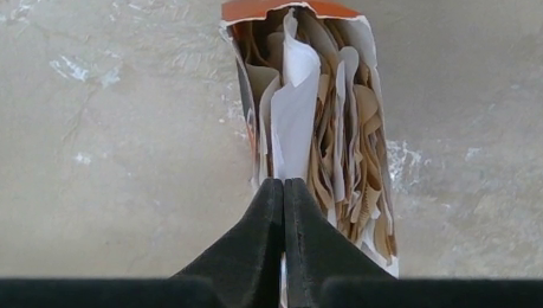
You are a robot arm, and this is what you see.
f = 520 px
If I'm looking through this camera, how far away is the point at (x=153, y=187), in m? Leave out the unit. 0.368
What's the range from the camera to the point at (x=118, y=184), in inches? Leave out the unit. 14.5
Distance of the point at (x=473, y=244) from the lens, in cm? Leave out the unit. 37.4
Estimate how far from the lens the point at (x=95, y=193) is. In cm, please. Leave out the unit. 37.2
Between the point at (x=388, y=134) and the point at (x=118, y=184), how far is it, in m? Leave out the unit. 0.192
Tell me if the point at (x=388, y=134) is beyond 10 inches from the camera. Yes.
